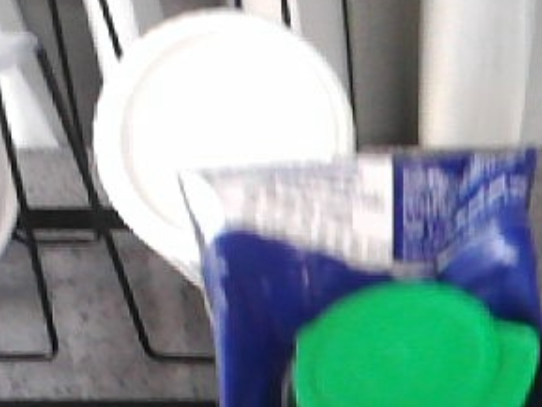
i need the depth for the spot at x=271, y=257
Maybe 14.1 cm.
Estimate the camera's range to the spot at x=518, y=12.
Roughly 45.7 cm from the viewpoint.
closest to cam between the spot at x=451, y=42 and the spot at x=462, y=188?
It looks like the spot at x=462, y=188 is nearer.
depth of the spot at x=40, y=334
Its depth is about 42.1 cm.
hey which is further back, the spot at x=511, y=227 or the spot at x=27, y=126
Looks like the spot at x=27, y=126.
